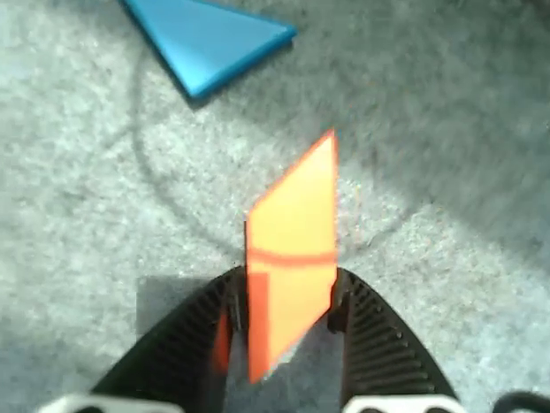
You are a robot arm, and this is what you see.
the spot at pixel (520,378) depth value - 13.8 centimeters
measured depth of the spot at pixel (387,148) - 12.3 centimeters
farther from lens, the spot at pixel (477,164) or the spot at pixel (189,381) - The spot at pixel (477,164)
